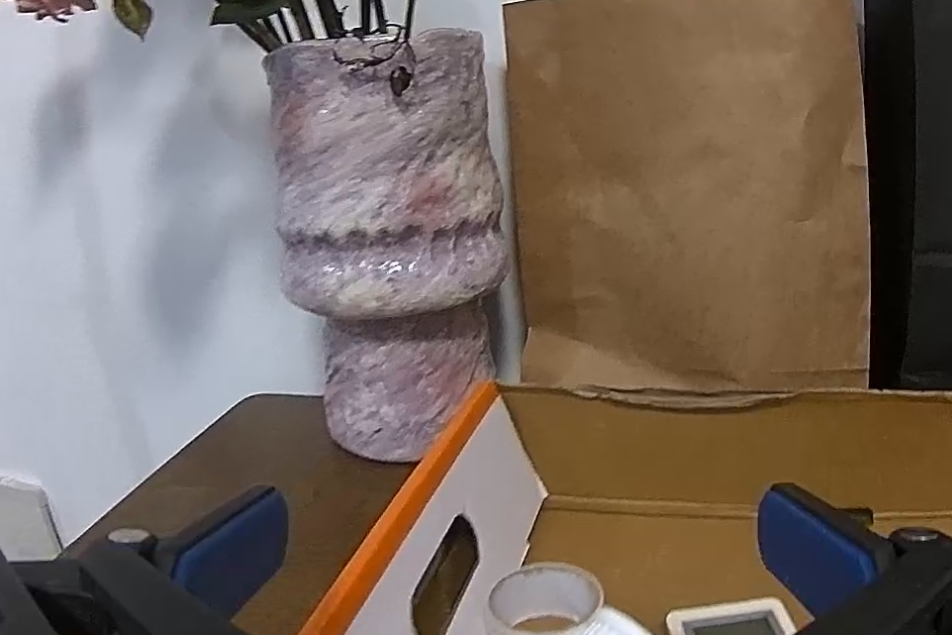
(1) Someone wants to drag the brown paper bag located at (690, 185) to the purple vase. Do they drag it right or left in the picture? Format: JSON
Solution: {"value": "left"}
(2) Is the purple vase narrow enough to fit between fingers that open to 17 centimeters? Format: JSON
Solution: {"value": true}
